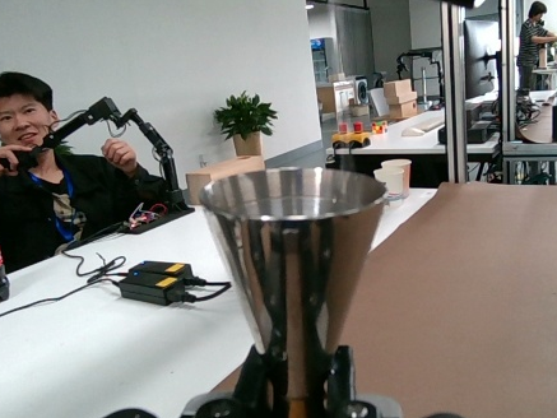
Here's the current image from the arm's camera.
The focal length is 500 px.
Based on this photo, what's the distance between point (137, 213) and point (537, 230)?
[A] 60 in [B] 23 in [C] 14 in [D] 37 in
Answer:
[D] 37 in
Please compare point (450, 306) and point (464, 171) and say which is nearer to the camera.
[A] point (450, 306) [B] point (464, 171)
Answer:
[A] point (450, 306)
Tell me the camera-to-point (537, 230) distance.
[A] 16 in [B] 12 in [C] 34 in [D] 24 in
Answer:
[C] 34 in
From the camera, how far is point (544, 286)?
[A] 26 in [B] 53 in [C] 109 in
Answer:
[A] 26 in
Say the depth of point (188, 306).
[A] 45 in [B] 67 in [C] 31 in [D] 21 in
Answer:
[C] 31 in
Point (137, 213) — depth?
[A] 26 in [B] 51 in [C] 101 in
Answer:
[B] 51 in
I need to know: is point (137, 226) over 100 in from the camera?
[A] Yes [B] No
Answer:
[B] No
